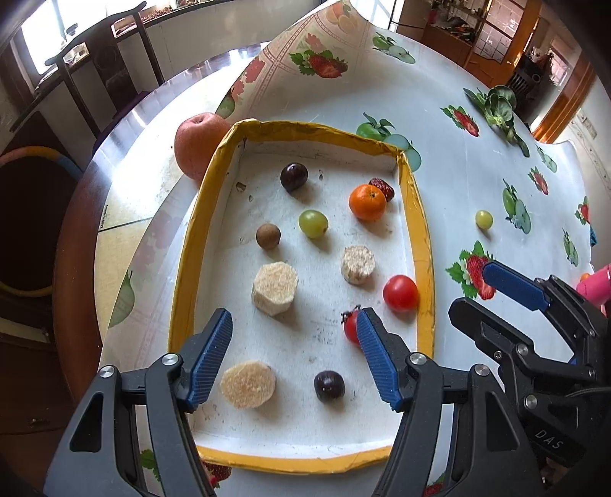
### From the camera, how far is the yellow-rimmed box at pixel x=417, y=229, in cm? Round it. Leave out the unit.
20

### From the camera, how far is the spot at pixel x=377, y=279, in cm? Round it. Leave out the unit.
20

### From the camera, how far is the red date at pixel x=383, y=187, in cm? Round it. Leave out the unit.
22

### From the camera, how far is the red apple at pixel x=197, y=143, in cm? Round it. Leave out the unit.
20

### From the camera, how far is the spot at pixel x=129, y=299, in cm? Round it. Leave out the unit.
16

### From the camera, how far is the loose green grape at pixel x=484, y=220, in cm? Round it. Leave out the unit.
22

